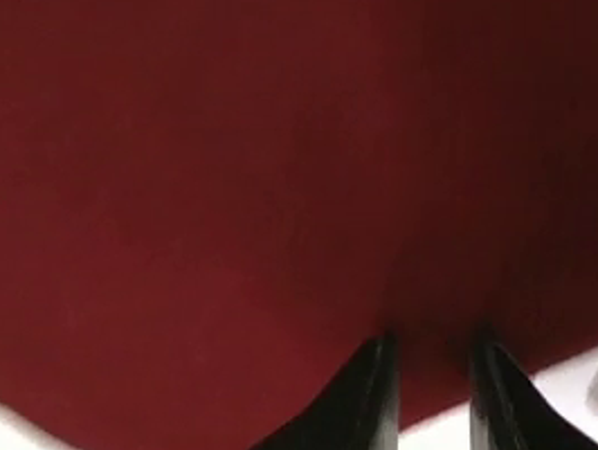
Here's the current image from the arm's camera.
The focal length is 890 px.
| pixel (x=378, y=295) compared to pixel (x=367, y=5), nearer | Pixel (x=367, y=5). |
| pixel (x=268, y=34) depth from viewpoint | 4.7in. |
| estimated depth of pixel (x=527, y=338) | 5.6in. |
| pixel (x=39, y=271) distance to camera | 6.4in. |
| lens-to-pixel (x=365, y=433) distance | 4.0in. |
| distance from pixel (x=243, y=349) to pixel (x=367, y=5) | 2.9in. |
